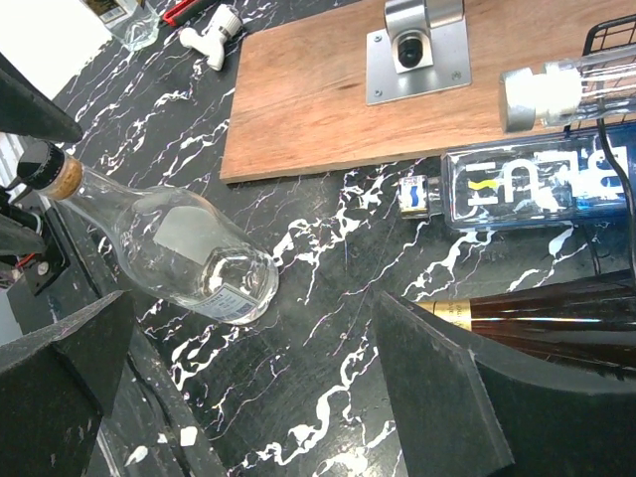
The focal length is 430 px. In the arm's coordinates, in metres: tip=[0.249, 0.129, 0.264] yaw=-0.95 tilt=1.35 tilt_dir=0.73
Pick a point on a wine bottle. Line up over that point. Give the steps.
Wine bottle: pixel (571, 316)
Where the gripper would land: (385, 385)
Error right in the image ~ 0.130 m
Error up in the image ~ 0.026 m
Image right, in the arm's axes = (cos(yaw), sin(yaw)) = (cos(-0.95), sin(-0.95)) = (0.582, -0.813)
Image up, in the arm's axes = (-sin(yaw), cos(yaw)) = (0.813, 0.582)
Move = error right * image right + error up * image up = 0.130 * (0.582, -0.813) + 0.026 * (0.813, 0.582) = (0.097, -0.091) m
Target = tip + move = (0.249, 0.129) + (0.097, -0.091) = (0.346, 0.038) m
Length of the move = sqrt(0.097**2 + (-0.091)**2) = 0.133 m
Lined up to begin with (within 0.02 m)? 0.133 >= 0.02, so no
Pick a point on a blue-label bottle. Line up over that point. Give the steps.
Blue-label bottle: pixel (552, 185)
Where the gripper would land: (385, 385)
Error right in the image ~ 0.140 m
Error up in the image ~ 0.109 m
Image right, in the arm's axes = (cos(yaw), sin(yaw)) = (cos(-0.95), sin(-0.95)) = (0.582, -0.813)
Image up, in the arm's axes = (-sin(yaw), cos(yaw)) = (0.813, 0.582)
Move = error right * image right + error up * image up = 0.140 * (0.582, -0.813) + 0.109 * (0.813, 0.582) = (0.170, -0.050) m
Target = tip + move = (0.249, 0.129) + (0.170, -0.050) = (0.419, 0.079) m
Length of the move = sqrt(0.170**2 + (-0.050)**2) = 0.177 m
Lined up to begin with (within 0.02 m)? 0.177 >= 0.02, so no
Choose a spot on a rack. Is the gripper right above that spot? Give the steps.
Rack: pixel (590, 37)
Where the gripper would land: (385, 385)
Error right in the image ~ 0.164 m
Error up in the image ~ 0.161 m
Image right, in the arm's axes = (cos(yaw), sin(yaw)) = (cos(-0.95), sin(-0.95)) = (0.582, -0.813)
Image up, in the arm's axes = (-sin(yaw), cos(yaw)) = (0.813, 0.582)
Move = error right * image right + error up * image up = 0.164 * (0.582, -0.813) + 0.161 * (0.813, 0.582) = (0.226, -0.040) m
Target = tip + move = (0.249, 0.129) + (0.226, -0.040) = (0.475, 0.089) m
Length of the move = sqrt(0.226**2 + (-0.040)**2) = 0.230 m
Lined up (within 0.02 m)? 0.230 >= 0.02, so no
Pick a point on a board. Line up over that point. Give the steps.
Board: pixel (313, 99)
Where the gripper would land: (385, 385)
Error right in the image ~ -0.033 m
Error up in the image ~ 0.309 m
Image right, in the arm's axes = (cos(yaw), sin(yaw)) = (cos(-0.95), sin(-0.95)) = (0.582, -0.813)
Image up, in the arm's axes = (-sin(yaw), cos(yaw)) = (0.813, 0.582)
Move = error right * image right + error up * image up = -0.033 * (0.582, -0.813) + 0.309 * (0.813, 0.582) = (0.232, 0.207) m
Target = tip + move = (0.249, 0.129) + (0.232, 0.207) = (0.481, 0.336) m
Length of the move = sqrt(0.232**2 + 0.207**2) = 0.311 m
Lined up to begin with (within 0.02 m)? 0.311 >= 0.02, so no
